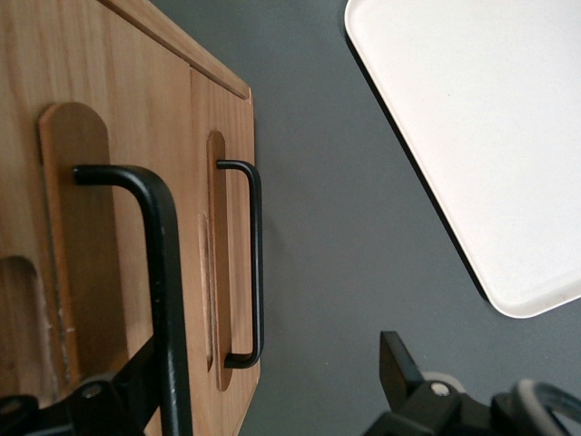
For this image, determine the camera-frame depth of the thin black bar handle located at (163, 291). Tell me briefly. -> 11.9 cm, roughly.
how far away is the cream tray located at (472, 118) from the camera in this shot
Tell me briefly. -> Roughly 35.6 cm from the viewpoint.
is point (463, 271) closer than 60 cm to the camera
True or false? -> True
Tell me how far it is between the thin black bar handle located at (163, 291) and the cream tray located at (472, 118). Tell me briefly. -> The distance is about 35.2 cm.
